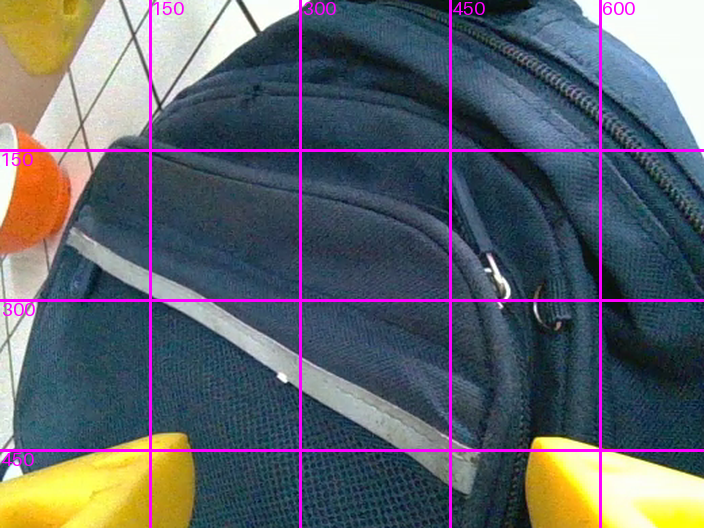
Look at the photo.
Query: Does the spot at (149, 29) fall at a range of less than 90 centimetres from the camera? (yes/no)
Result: Yes.
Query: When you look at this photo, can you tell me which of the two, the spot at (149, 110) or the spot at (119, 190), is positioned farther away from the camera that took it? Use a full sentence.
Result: For the spot at (149, 110) versus the spot at (119, 190), the deeper object is the spot at (149, 110).
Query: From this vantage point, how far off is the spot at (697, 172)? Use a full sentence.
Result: The spot at (697, 172) sits 12.0 centimetres from the camera.
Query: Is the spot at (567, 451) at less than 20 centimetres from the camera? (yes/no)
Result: Yes.
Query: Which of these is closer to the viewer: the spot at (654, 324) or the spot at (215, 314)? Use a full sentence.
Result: Comparing the spot at (654, 324) with the spot at (215, 314), the nearer to the camera is the spot at (654, 324).
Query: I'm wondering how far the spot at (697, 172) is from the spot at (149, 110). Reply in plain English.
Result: Straight-line distance, the spot at (149, 110) to the spot at (697, 172): 38.4 centimetres.
